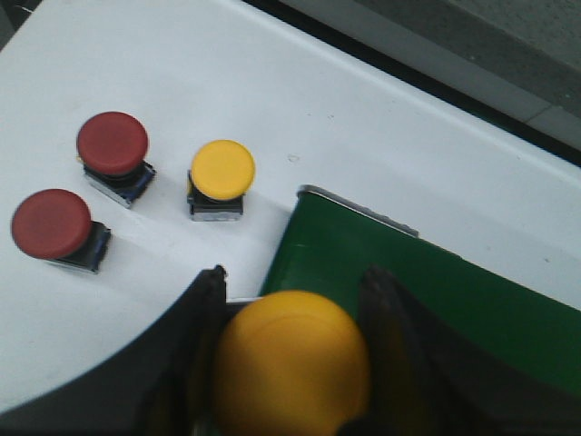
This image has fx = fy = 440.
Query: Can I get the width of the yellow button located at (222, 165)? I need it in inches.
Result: ~1.5in
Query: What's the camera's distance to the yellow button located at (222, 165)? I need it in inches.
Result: ~10.5in
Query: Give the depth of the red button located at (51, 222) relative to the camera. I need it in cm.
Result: ~23.6cm
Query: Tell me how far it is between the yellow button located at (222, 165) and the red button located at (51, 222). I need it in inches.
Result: ~3.8in
